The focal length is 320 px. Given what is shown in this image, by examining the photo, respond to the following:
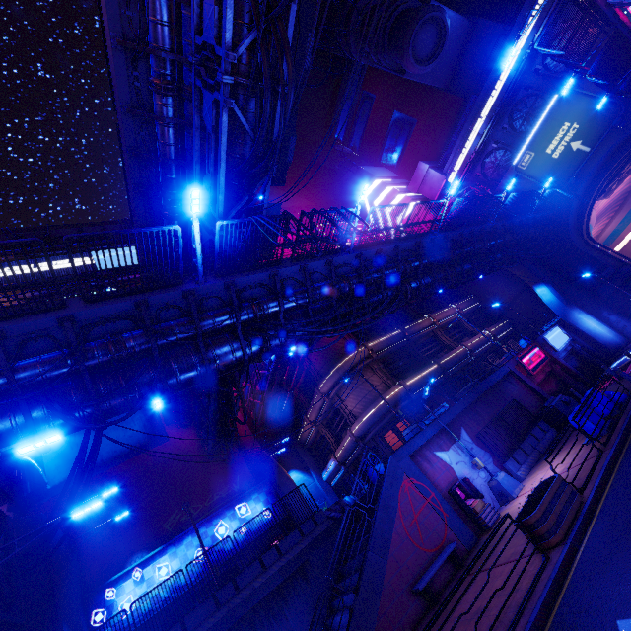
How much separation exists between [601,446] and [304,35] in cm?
2099

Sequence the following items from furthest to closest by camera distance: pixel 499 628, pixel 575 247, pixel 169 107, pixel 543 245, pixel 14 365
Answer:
pixel 575 247 → pixel 543 245 → pixel 169 107 → pixel 14 365 → pixel 499 628

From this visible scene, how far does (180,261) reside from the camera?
1038 cm

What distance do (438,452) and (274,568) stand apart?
1042 centimetres

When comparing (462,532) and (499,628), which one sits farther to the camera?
(462,532)

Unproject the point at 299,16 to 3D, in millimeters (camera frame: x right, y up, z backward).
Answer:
(-705, 12974, -13680)

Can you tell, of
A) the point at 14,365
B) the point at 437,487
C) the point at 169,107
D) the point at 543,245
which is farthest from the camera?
the point at 543,245

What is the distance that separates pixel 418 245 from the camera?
18.7 metres

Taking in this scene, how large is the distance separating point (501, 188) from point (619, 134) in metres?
9.83

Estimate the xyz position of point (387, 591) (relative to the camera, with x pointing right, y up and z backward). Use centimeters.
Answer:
(266, -1011, -1158)

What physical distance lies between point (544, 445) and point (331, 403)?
639 inches

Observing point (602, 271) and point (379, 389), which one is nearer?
point (379, 389)

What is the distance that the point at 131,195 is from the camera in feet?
46.3

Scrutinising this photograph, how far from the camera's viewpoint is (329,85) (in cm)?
6831

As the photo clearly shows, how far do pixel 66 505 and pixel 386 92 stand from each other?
6450cm

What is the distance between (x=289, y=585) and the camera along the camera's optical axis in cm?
1602

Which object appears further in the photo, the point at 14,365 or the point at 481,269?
the point at 481,269

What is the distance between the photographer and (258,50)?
8578 mm

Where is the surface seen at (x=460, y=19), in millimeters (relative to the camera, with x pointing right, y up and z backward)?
(18365, 37416, -39844)

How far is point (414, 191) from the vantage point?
45844mm

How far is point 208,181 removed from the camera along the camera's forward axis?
11.9 metres

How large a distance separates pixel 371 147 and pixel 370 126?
340cm

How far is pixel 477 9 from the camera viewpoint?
4547 cm
